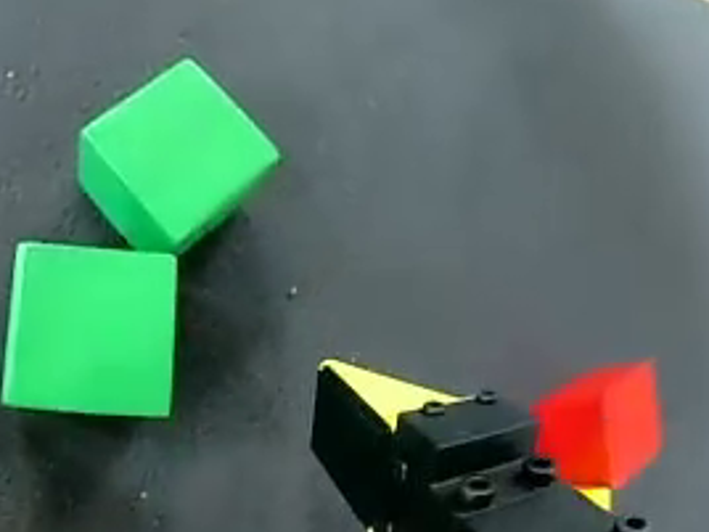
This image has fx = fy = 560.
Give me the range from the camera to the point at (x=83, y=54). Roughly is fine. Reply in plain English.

The depth of the point at (x=83, y=54) is 128 mm.

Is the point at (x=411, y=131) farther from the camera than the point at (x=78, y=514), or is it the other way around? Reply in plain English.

Of the point at (x=411, y=131) and the point at (x=78, y=514), the one farther from the camera is the point at (x=411, y=131).

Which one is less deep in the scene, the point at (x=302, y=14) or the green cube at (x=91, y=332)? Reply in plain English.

Of the point at (x=302, y=14) and the green cube at (x=91, y=332), the one in front from the camera's view is the green cube at (x=91, y=332).

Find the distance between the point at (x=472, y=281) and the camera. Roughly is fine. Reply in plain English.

The camera is separated from the point at (x=472, y=281) by 169 mm.

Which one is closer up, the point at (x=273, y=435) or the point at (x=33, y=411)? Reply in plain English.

Of the point at (x=273, y=435) and the point at (x=33, y=411), the lower depth value goes to the point at (x=33, y=411).

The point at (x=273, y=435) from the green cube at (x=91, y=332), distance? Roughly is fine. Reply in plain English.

The real-world distance between the point at (x=273, y=435) and the green cube at (x=91, y=332) is approximately 58 mm.

